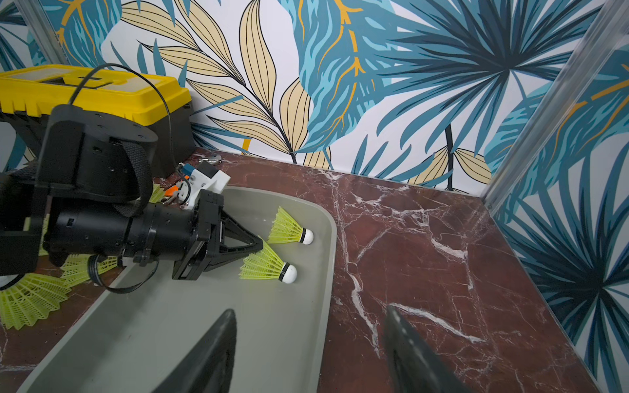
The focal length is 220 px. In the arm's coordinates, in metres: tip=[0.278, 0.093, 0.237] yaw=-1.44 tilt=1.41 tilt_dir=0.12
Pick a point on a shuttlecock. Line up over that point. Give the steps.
Shuttlecock: at (269, 266)
Where the gripper would land: below the picture
Offset right in the picture ≈ -0.049 m
Offset up in the picture ≈ 0.160 m
Picture right, in the arm's axes = (cos(yaw), sin(yaw)) = (cos(-1.44), sin(-1.44)) = (0.130, -0.991)
Picture up, in the arm's axes = (-sin(yaw), cos(yaw)) = (0.991, 0.130)
Move = offset right × picture right + offset up × picture up = -0.049 × (0.130, -0.991) + 0.160 × (0.991, 0.130) = (0.152, 0.069) m
Target = tip + move = (0.278, 0.093) + (0.152, 0.069) = (0.430, 0.162) m
Length of the move = √(0.152² + 0.069²) = 0.167 m
Lined up before the move (within 0.02 m)? 0.167 ≥ 0.02, so no
